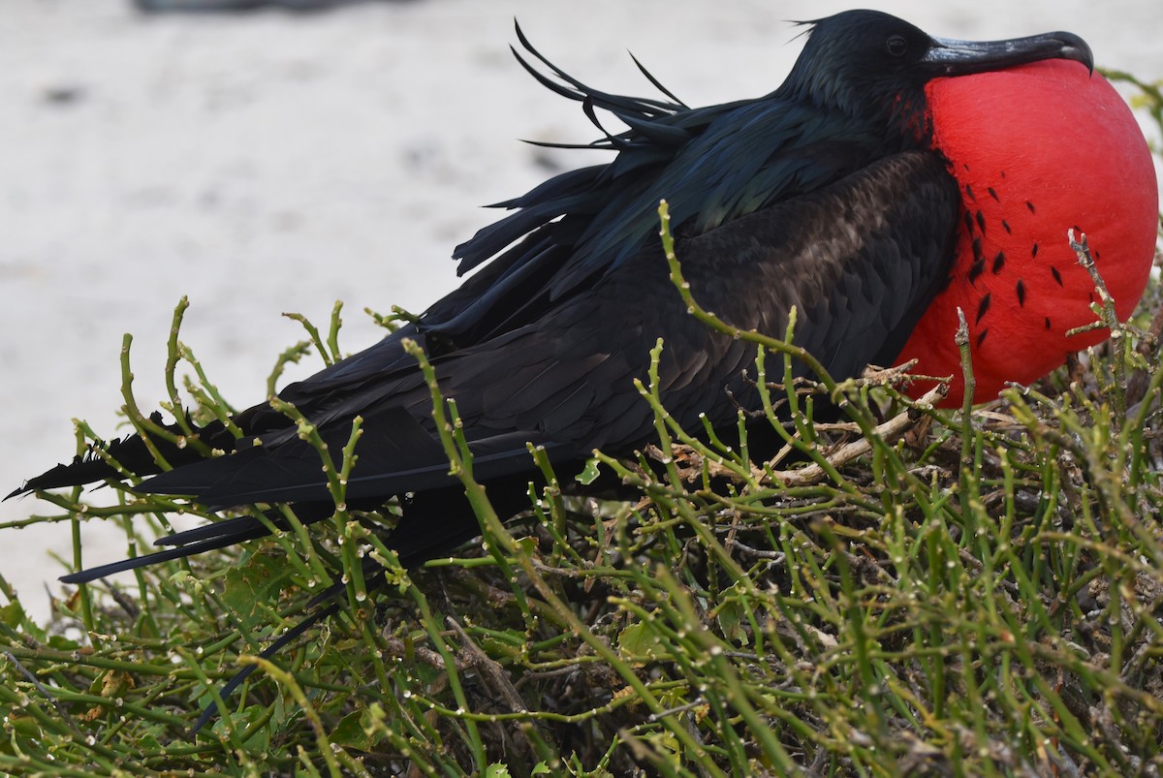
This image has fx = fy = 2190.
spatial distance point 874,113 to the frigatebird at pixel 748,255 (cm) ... 17
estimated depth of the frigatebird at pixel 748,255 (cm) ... 144
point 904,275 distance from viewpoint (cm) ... 145
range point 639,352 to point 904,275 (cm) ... 19
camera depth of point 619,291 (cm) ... 143
